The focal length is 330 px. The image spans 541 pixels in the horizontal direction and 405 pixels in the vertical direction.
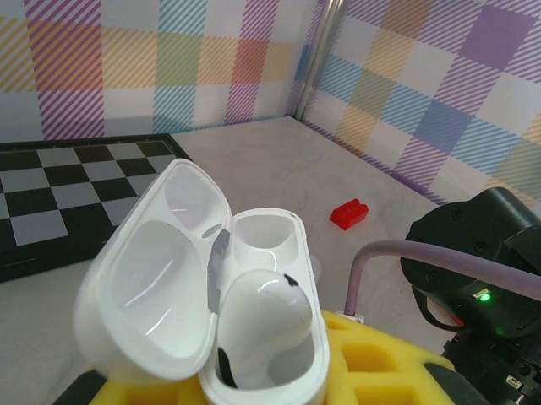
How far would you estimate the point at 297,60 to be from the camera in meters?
0.798

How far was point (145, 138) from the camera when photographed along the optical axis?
0.485 m

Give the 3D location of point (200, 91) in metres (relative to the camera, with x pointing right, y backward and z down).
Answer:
(-0.125, -0.637, -0.216)

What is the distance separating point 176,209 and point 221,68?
0.633 meters

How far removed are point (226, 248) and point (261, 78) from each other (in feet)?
2.368

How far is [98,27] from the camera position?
1.479 ft

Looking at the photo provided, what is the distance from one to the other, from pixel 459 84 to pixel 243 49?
433 mm

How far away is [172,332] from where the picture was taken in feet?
0.173

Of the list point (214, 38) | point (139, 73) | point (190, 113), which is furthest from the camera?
point (190, 113)

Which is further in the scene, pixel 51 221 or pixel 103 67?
pixel 103 67

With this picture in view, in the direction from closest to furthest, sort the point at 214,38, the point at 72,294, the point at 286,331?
the point at 286,331 < the point at 72,294 < the point at 214,38

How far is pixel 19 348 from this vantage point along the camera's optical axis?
258 mm

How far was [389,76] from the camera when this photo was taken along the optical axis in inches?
28.91

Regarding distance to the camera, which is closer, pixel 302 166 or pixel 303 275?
pixel 303 275

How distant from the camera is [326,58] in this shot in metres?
0.820

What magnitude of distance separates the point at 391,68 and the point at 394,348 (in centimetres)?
78.0

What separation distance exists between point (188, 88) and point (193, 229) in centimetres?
59.4

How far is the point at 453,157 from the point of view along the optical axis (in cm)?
69.1

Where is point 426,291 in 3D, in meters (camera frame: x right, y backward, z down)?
(0.085, -0.173, 0.046)

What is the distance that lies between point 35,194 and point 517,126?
2.506ft

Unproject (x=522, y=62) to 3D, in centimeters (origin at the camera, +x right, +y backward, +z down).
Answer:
(45.3, -57.9, -25.0)

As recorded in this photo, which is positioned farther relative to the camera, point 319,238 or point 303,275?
point 319,238

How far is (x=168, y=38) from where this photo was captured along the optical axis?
532 millimetres
